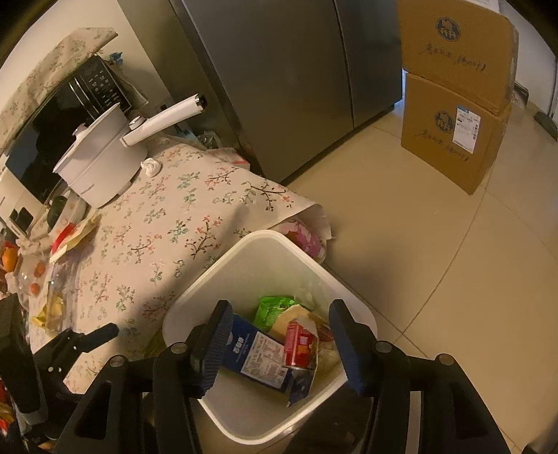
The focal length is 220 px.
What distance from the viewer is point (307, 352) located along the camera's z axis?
0.33 meters

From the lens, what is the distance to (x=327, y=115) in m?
0.63

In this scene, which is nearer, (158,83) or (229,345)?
(229,345)

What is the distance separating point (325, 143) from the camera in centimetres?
69.5

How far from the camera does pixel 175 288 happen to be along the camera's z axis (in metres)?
0.26

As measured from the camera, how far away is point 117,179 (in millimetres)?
402

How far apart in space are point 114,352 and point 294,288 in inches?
12.56

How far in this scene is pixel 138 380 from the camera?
5.7 centimetres

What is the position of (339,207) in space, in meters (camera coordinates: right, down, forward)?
(0.169, -0.056, 0.616)

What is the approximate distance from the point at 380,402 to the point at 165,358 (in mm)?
75

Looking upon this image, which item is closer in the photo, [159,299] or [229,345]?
[159,299]

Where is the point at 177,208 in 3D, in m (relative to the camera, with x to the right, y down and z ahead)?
(-0.154, -0.030, 0.316)

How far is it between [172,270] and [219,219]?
87 mm

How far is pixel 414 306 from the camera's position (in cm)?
41.4

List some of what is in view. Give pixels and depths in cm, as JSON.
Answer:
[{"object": "blue carton", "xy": [258, 355], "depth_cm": 32.3}, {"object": "red can", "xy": [298, 343], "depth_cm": 33.5}, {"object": "grey fridge", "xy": [280, 83], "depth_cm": 46.7}, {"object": "crumpled white tissue", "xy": [150, 167], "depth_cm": 39.5}, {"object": "green wrapper", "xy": [275, 308], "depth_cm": 40.6}]

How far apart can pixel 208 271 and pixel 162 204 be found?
0.488 feet

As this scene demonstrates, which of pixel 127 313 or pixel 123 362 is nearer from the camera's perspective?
pixel 123 362

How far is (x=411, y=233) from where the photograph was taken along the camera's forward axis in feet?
1.69
